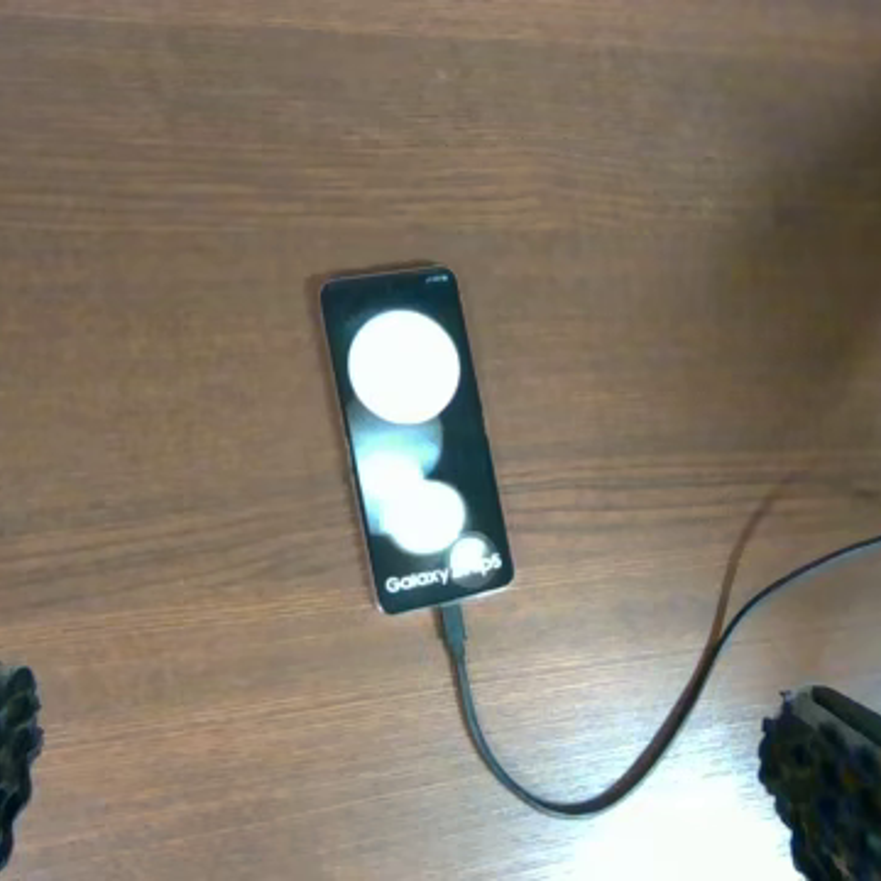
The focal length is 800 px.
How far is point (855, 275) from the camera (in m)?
0.482
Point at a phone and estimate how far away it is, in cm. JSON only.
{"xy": [427, 488], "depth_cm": 39.5}
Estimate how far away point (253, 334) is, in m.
0.388
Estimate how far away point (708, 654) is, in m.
0.432
